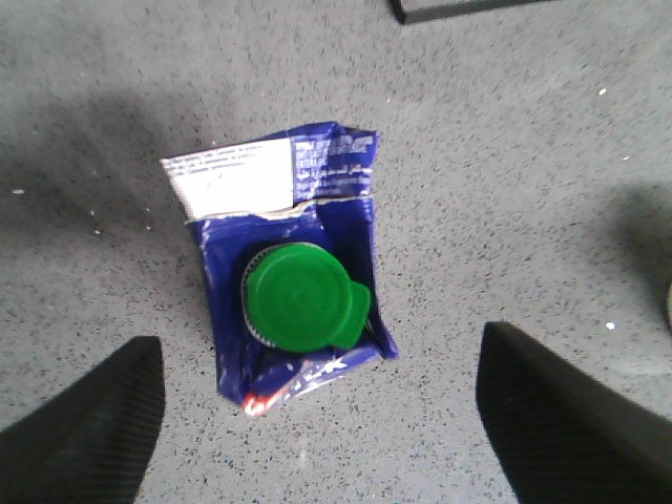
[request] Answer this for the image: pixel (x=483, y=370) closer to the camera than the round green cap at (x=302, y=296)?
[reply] Yes.
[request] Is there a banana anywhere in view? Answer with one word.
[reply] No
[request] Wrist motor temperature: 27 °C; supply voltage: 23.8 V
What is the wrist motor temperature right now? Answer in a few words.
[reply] 27 °C
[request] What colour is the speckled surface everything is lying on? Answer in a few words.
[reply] Speckled grey
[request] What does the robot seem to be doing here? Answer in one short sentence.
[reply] It seems to be positioned to pick up the green cap or the blue packet under it.
